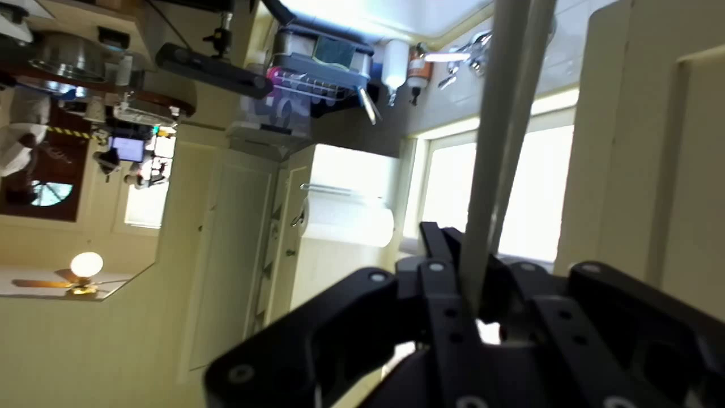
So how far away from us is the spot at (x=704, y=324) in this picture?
10 cm
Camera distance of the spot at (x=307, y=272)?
136 cm
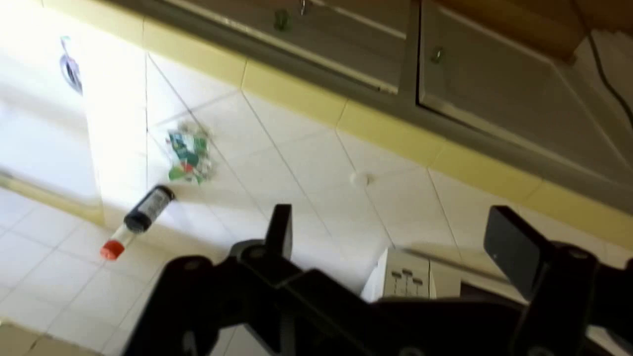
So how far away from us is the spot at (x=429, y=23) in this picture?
98 cm
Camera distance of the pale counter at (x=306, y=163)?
60 cm
